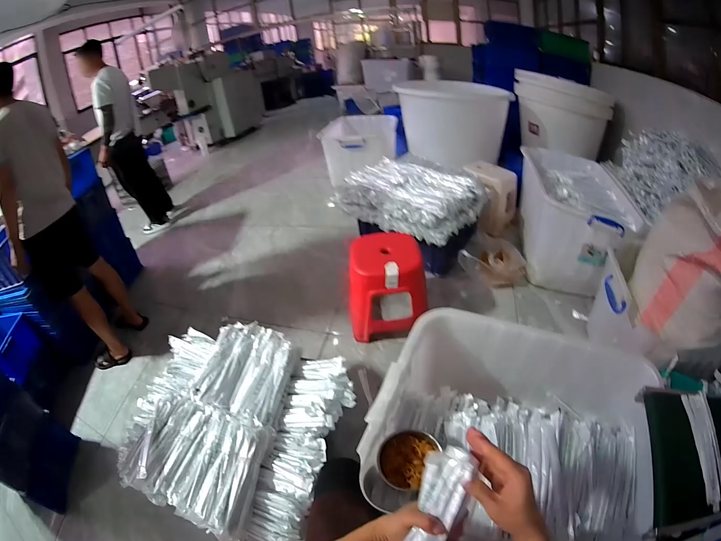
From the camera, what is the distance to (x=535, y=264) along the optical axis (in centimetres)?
135.4

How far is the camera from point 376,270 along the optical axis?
3.562 feet

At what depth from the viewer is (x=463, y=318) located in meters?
0.756

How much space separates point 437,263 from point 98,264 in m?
1.607

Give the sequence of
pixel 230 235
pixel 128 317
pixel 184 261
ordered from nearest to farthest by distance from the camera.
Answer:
pixel 128 317 → pixel 184 261 → pixel 230 235

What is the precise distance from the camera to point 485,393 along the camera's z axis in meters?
0.882

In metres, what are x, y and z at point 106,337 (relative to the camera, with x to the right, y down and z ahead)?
(-1.226, 0.299, 1.183)

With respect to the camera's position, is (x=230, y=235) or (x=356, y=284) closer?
(x=356, y=284)

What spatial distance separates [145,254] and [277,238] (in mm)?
999

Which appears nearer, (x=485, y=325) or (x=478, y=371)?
(x=485, y=325)

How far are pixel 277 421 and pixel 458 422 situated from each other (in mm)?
438

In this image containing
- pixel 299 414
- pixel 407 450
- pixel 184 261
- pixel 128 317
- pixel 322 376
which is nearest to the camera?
pixel 407 450

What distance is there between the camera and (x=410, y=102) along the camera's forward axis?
5.933 feet

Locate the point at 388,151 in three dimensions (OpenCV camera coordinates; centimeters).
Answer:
(19.3, -81.1, 209.0)

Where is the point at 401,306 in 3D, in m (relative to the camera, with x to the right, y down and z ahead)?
(0.178, 0.153, 1.389)

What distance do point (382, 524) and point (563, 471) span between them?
46.0cm

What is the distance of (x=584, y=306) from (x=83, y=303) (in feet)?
7.589

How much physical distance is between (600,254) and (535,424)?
889 mm

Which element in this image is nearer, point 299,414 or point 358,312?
point 299,414

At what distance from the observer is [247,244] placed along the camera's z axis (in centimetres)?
181.5

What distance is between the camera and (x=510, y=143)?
2.156 m

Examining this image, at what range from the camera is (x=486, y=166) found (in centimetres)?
171.1

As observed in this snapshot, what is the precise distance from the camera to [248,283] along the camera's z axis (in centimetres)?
152.8
